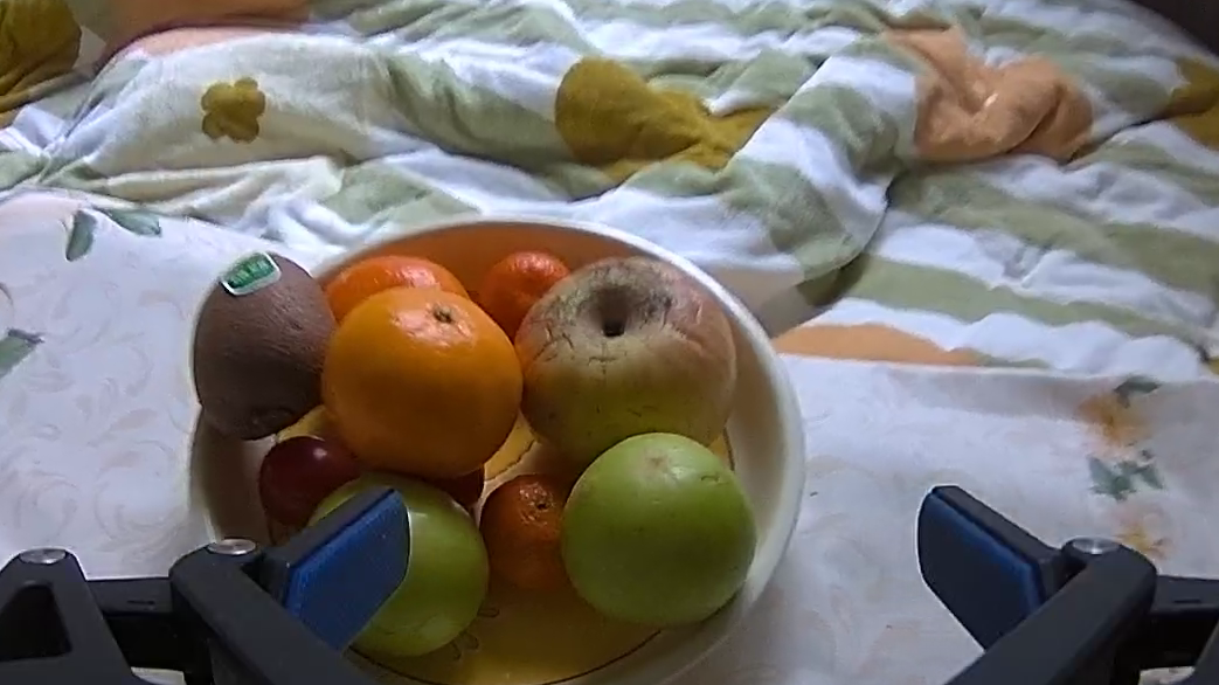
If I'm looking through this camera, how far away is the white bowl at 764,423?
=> approx. 280 millimeters
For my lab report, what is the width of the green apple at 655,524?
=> approx. 50 millimeters
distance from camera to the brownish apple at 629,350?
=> approx. 250 millimeters
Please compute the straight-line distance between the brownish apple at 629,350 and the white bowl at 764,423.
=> approx. 59 millimeters
